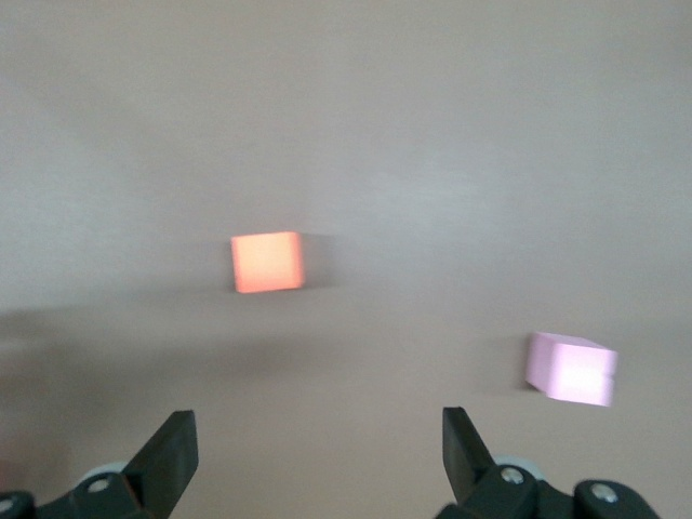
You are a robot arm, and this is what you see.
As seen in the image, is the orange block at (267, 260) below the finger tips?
Nope.
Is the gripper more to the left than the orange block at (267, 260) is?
Nope.
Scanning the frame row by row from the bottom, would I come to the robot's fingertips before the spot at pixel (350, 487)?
Nope.
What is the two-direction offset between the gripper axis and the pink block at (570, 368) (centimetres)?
right 25.2, down 8.8
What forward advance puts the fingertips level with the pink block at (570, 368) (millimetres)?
272
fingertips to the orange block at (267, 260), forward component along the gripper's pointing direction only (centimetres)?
28.1
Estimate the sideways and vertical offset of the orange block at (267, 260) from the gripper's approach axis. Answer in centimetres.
left 7.1, up 2.9
